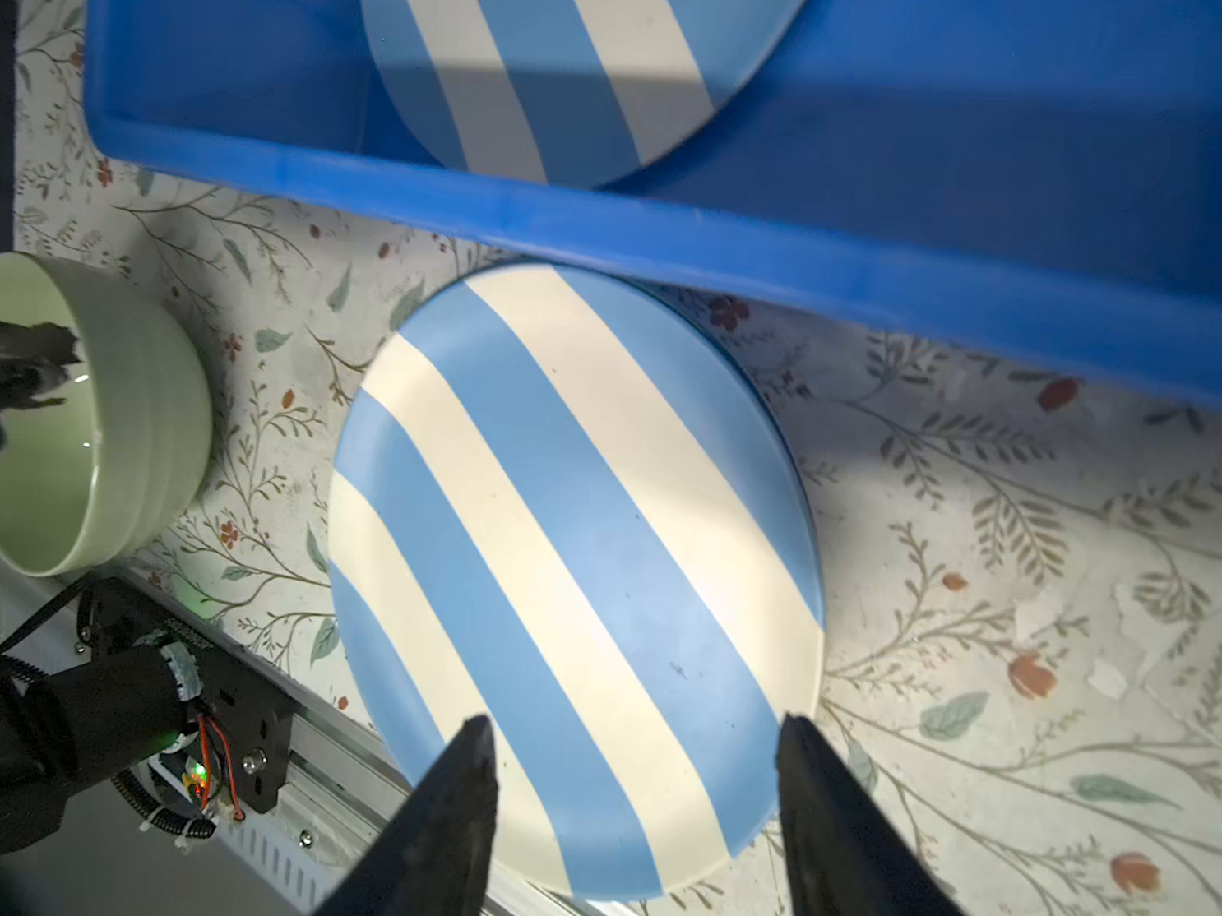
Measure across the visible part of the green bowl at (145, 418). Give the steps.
Actual size ≈ 14.0 cm
Edges: (85, 266), (87, 566)
Apparent size = √((87 − 85)² + (566 − 266)²) = 300 px
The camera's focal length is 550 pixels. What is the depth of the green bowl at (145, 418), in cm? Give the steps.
Distance from the camera = focal length × actual size ÷ apparent size = 550 × 14.0 ÷ 300 = 25.7 cm
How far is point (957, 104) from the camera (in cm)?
16.1
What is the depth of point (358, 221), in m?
0.269
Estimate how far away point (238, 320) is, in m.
0.313
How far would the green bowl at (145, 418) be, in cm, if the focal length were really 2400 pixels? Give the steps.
Distance from the camera = focal length × actual size ÷ apparent size = 2400 × 14.0 ÷ 300 = 112.0 cm
